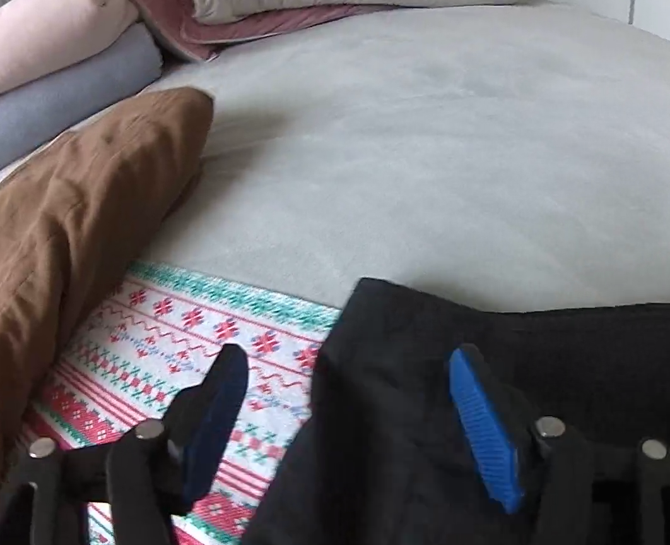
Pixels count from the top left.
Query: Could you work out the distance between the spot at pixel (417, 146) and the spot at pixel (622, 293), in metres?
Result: Around 0.210 m.
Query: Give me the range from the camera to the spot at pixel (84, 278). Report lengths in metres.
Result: Around 0.220 m.
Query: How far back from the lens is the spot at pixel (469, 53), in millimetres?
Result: Around 504 mm.
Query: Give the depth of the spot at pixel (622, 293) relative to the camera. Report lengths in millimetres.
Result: Around 189 mm.
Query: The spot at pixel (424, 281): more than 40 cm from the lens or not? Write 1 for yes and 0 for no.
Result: 0
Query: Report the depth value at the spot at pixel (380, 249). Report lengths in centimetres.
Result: Around 24.3 cm.
